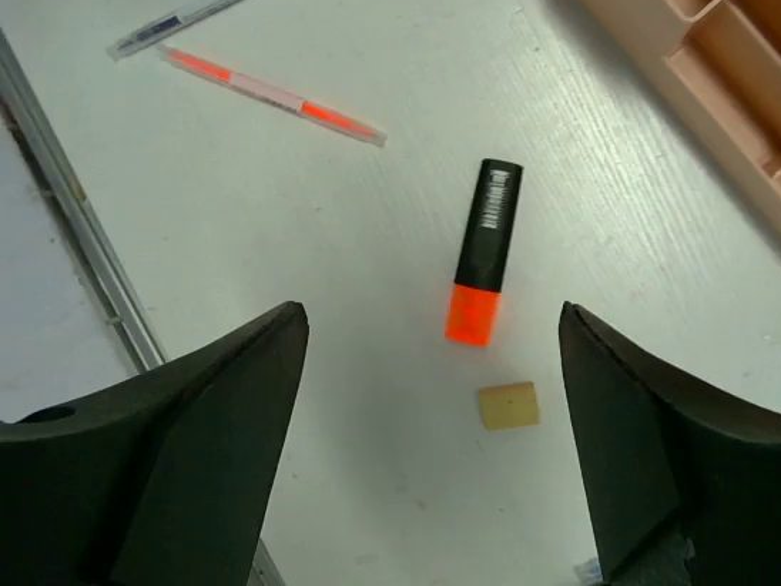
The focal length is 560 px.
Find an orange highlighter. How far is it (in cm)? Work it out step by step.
Pixel: (489, 228)
Edges: (467, 342), (501, 162)
Size in the image = √((501 − 467)² + (342 − 162)²) = 183 px
Physical size ≈ 10.4 cm
Distance = focal length × physical size / size in the image = 560 × 10.4 / 183 = 31.8 cm
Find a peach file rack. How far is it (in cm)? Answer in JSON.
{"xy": [761, 12], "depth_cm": 28.0}
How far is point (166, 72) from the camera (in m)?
0.34
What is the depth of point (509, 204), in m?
0.31
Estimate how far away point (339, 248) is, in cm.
33.8
